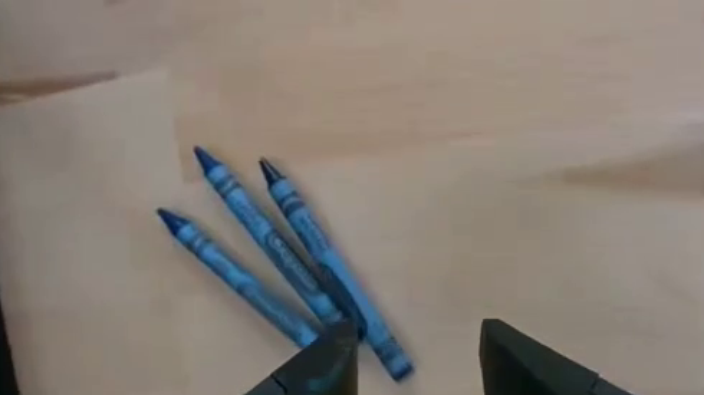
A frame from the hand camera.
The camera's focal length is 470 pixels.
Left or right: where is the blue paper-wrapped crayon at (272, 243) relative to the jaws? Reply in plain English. The blue paper-wrapped crayon at (272, 243) lies to the gripper's left.
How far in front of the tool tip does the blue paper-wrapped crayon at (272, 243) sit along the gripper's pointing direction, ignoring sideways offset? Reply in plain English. Counting only the direction the gripper points, the blue paper-wrapped crayon at (272, 243) is ahead of the jaw tips by 7.4 centimetres.
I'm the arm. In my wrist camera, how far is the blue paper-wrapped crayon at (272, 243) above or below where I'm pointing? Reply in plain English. In the end effector frame, the vertical misalignment between the approach axis and the blue paper-wrapped crayon at (272, 243) is 0.1 centimetres up.
